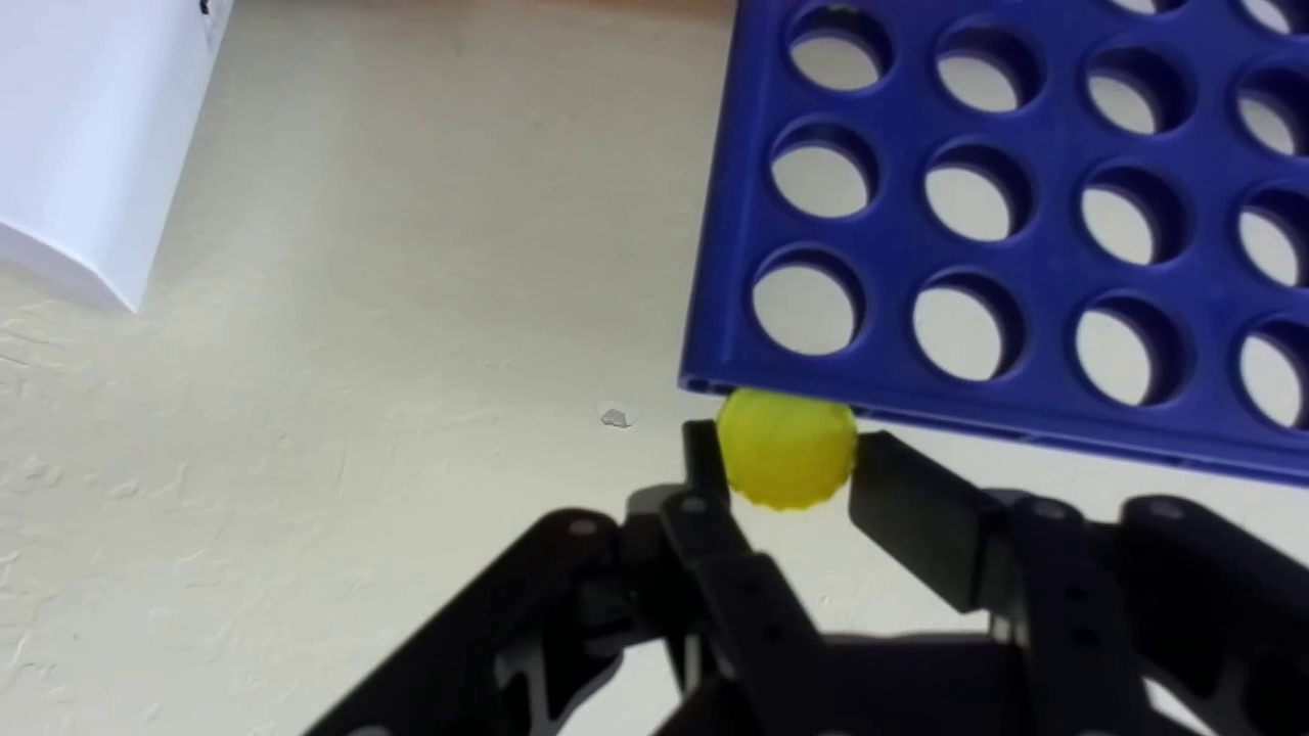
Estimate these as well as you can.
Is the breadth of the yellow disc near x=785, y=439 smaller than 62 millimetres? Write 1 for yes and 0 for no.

1

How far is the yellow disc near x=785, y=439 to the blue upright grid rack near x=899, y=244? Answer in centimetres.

Roughly 5 centimetres

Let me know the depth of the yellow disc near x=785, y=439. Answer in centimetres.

Roughly 16 centimetres

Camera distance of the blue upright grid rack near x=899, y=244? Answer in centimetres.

Roughly 17 centimetres

